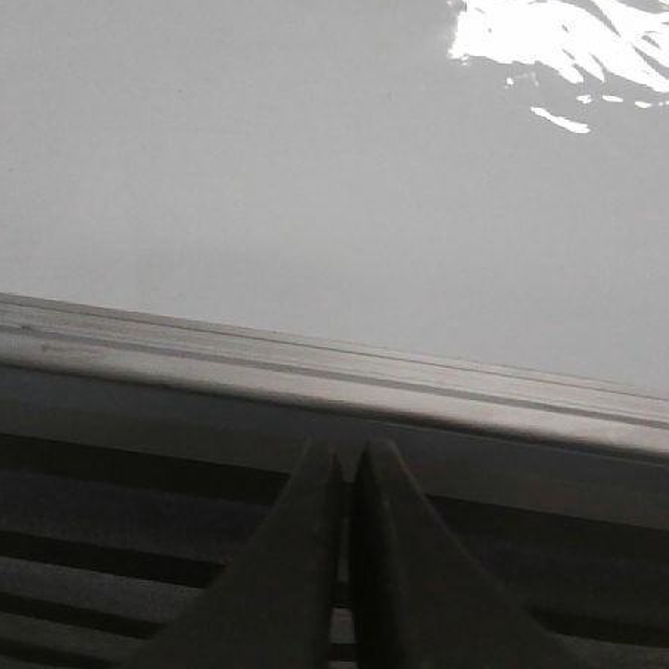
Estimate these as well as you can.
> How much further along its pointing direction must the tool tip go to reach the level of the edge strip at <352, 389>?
0.093 m
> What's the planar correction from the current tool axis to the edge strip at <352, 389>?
right 0.002 m / down 0.032 m
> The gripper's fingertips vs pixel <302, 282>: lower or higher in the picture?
lower
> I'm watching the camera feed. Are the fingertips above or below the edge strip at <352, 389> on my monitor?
below
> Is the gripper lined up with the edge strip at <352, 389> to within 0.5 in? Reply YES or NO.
NO
